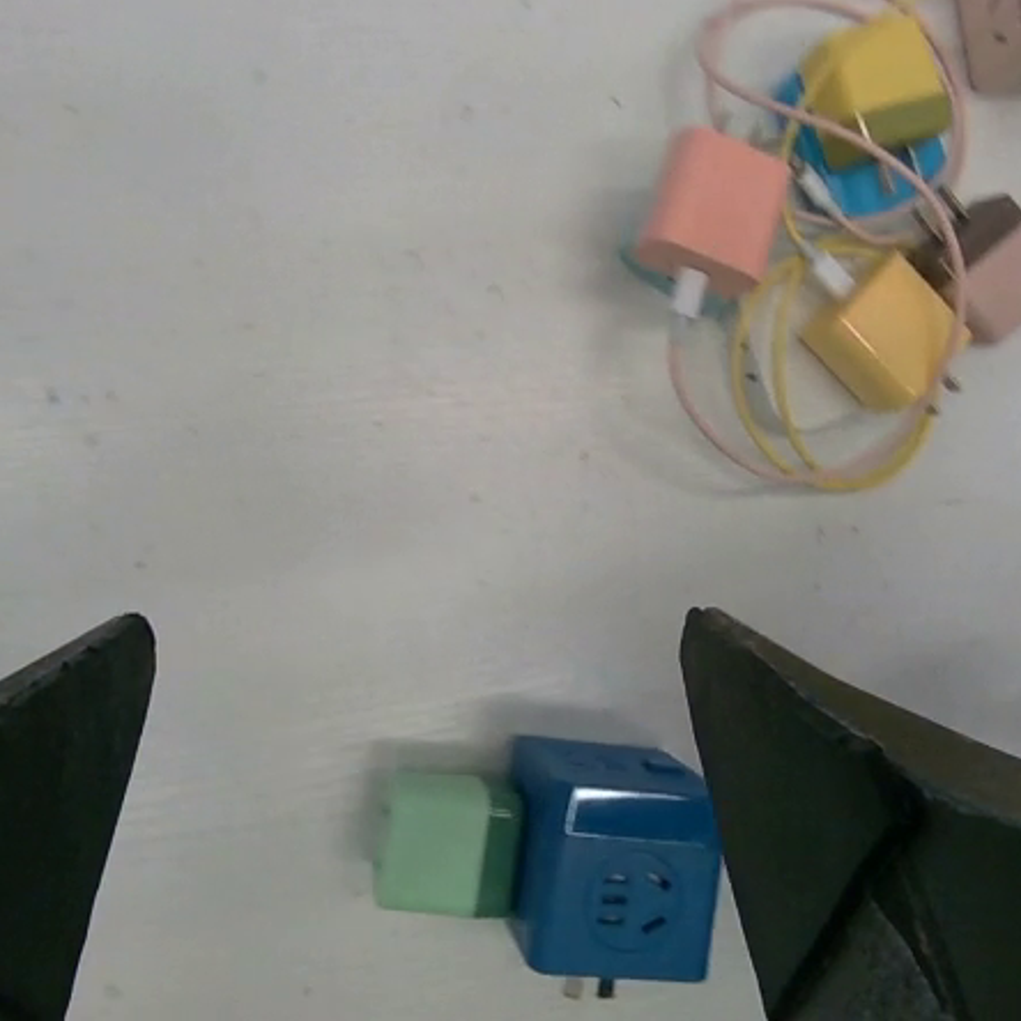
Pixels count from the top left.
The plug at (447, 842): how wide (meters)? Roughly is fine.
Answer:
For the plug at (447, 842), the width is 0.05 meters.
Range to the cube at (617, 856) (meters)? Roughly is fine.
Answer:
From where the picture was taken, the cube at (617, 856) is about 0.27 meters away.
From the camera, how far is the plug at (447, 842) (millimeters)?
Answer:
The plug at (447, 842) has a depth from the camera of 286 millimeters.
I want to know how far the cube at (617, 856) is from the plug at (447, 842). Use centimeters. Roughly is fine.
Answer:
Taking depth into account, the cube at (617, 856) and the plug at (447, 842) are 5 centimeters apart.
